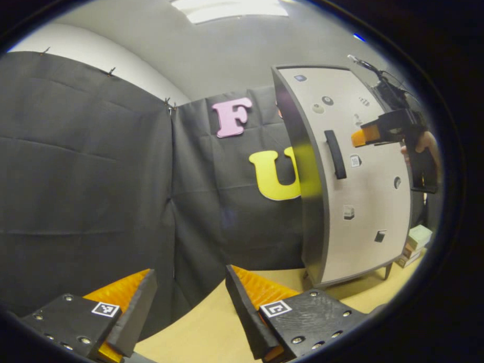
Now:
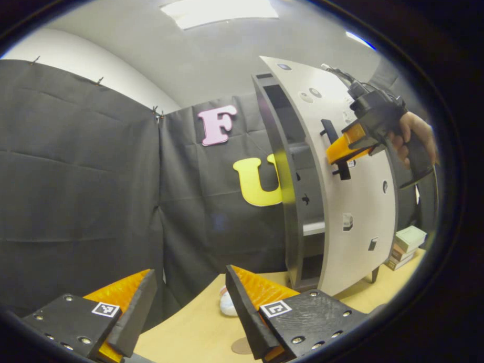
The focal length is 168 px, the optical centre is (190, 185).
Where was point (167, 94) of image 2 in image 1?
[177, 87]
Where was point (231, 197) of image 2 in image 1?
[247, 190]
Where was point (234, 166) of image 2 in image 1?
[250, 158]
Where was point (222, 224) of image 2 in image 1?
[237, 218]
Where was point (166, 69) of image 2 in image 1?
[177, 62]
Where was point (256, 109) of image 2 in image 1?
[272, 103]
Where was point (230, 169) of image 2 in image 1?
[246, 162]
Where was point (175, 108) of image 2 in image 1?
[187, 100]
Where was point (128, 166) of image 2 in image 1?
[140, 156]
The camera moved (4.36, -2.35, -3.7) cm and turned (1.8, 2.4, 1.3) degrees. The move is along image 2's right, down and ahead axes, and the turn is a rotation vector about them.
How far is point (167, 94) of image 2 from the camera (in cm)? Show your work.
In image 1: (177, 87)
Lens distortion: too large to triangulate
Depth ≈ 273.3 cm
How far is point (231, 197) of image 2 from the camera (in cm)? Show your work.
In image 1: (247, 190)
Lens distortion: small
With the camera's turn undone = (247, 190) rotated by (-1.8, -2.4, -1.3) degrees = (239, 194)
Shift in x = 239 - 231 = 8 px, too small to triangulate
Depth ≈ 95.2 cm
